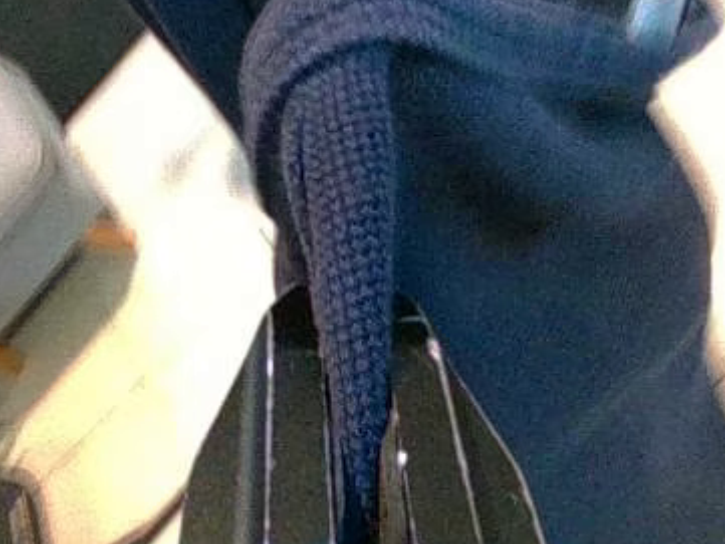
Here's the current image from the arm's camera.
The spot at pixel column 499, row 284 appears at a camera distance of 116 millimeters.
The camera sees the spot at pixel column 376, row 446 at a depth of 81 millimeters.
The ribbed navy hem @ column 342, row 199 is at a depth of 80 millimeters.
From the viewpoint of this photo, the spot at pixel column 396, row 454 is 78 millimeters away.
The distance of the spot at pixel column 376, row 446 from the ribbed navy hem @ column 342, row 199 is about 24 millimeters.
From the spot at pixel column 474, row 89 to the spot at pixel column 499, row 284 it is 31 millimeters.
